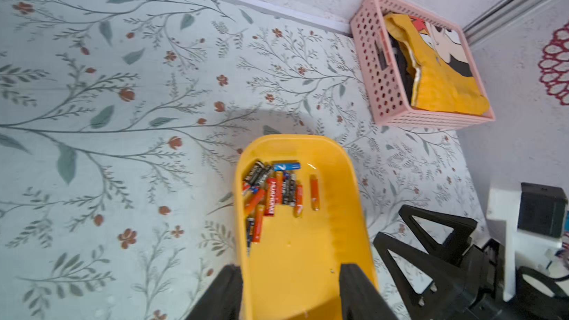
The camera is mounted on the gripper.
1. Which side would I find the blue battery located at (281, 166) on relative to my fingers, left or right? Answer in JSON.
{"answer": "left"}
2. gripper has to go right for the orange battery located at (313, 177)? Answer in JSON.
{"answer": true}
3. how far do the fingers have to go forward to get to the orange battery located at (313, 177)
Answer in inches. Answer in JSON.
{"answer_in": 8.9}
